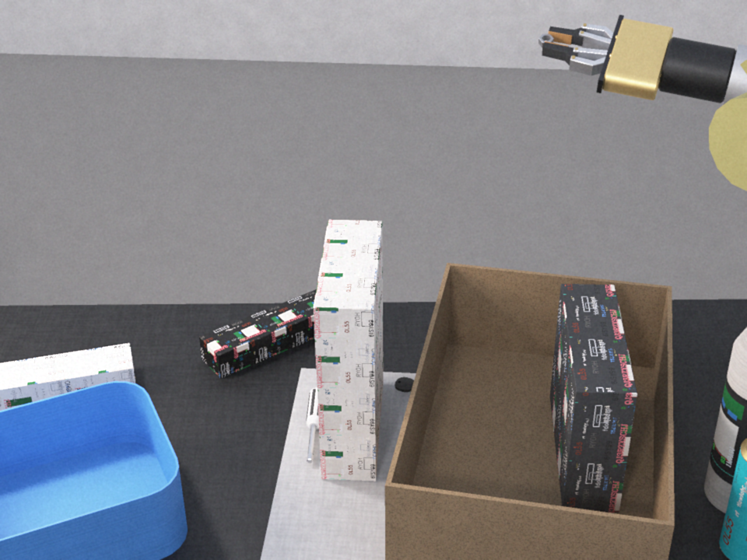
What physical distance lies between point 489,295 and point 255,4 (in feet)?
10.327

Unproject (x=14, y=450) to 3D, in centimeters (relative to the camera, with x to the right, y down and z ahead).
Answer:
(-38.3, 18.2, 124.2)

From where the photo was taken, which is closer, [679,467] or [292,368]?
[679,467]

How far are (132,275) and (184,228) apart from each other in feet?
0.890

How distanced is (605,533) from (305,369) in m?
0.477

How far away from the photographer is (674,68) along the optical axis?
137.3 centimetres

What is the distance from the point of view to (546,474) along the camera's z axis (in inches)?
49.15

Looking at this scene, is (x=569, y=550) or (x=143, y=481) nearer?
(x=569, y=550)

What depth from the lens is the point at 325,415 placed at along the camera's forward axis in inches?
47.13

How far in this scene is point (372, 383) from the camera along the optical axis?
1170mm

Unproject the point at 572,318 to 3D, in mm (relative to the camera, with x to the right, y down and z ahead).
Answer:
(207, 40, 1211)

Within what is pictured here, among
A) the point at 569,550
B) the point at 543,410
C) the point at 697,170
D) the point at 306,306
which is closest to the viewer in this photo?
the point at 569,550

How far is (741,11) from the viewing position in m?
4.154

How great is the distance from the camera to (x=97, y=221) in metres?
3.462

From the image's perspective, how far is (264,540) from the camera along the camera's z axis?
3.860 feet

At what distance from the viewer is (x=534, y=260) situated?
326.5 cm

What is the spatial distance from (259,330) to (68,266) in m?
1.986
